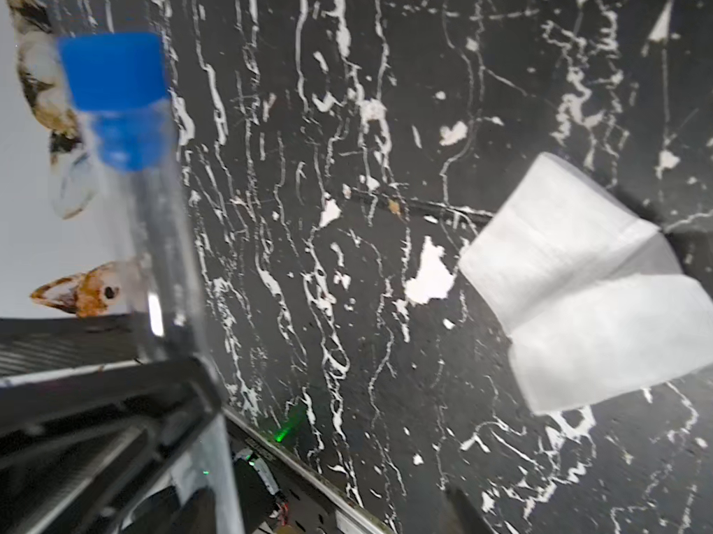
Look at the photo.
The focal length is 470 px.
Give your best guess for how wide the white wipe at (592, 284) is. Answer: It's about 7.9cm across.
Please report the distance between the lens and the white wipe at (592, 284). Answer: It's roughly 18.7cm from the lens.
